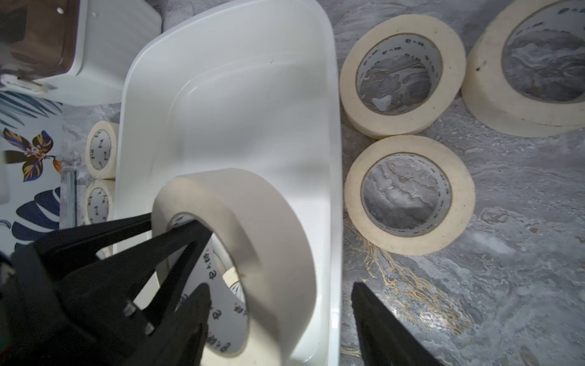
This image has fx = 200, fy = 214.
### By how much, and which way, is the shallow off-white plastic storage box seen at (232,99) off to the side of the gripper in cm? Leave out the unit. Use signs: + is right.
-8.7

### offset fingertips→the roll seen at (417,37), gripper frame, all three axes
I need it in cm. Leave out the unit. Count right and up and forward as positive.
[13.8, 11.6, 19.1]

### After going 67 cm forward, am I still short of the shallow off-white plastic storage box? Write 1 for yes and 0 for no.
0

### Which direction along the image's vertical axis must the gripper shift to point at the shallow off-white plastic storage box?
up

